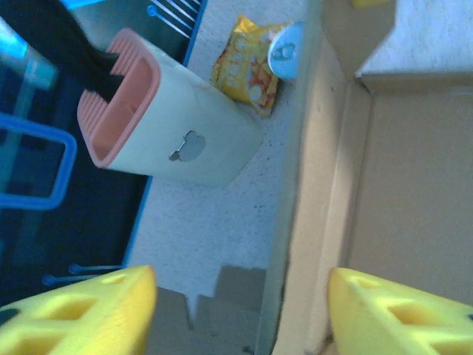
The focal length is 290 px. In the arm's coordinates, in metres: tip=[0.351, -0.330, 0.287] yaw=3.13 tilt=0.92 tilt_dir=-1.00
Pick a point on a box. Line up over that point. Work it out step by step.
Box: pixel (377, 197)
Going straight down, the gripper lands at: (388, 262)
Gap right in the picture ≈ -0.002 m
Gap up in the picture ≈ 0.067 m
Picture right, in the arm's axes = (cos(yaw), sin(yaw)) = (cos(3.13), sin(3.13)) = (-1.000, 0.012)
Picture up, in the arm's axes = (-sin(yaw), cos(yaw)) = (-0.012, -1.000)
Move = gap right × picture right + gap up × picture up = -0.002 × (-1.000, 0.012) + 0.067 × (-0.012, -1.000) = (0.001, -0.067) m
Goal = tip + move = (0.351, -0.330) + (0.001, -0.067) = (0.352, -0.397) m
Distance to move = √(0.001² + (-0.067)²) = 0.067 m
Lined up already (within 0.02 m)? 0.067 ≥ 0.02, so no
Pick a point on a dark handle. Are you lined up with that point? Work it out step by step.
Dark handle: pixel (43, 22)
Going straight down, the gripper lands at: (388, 262)
Gap right in the picture ≈ -0.194 m
Gap up in the picture ≈ 0.196 m
Picture right, in the arm's axes = (cos(yaw), sin(yaw)) = (cos(3.13), sin(3.13)) = (-1.000, 0.012)
Picture up, in the arm's axes = (-sin(yaw), cos(yaw)) = (-0.012, -1.000)
Move = gap right × picture right + gap up × picture up = -0.194 × (-1.000, 0.012) + 0.196 × (-0.012, -1.000) = (0.192, -0.198) m
Goal = tip + move = (0.351, -0.330) + (0.192, -0.198) = (0.543, -0.528) m
Distance to move = √(0.192² + (-0.198)²) = 0.276 m
Lined up (within 0.02 m)? 0.276 ≥ 0.02, so no
